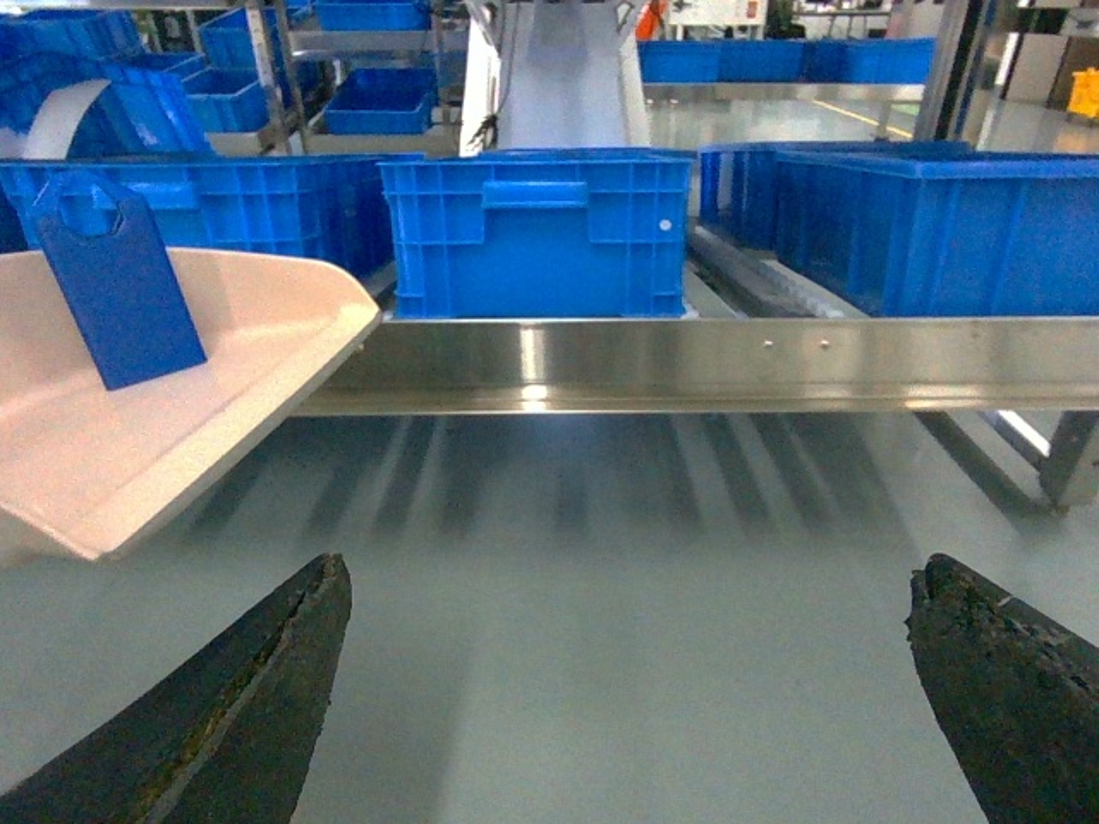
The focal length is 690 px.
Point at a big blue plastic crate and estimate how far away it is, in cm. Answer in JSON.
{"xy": [540, 232], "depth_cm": 68.8}
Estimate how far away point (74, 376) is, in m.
0.335
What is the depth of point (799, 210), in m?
0.991
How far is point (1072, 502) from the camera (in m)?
0.992
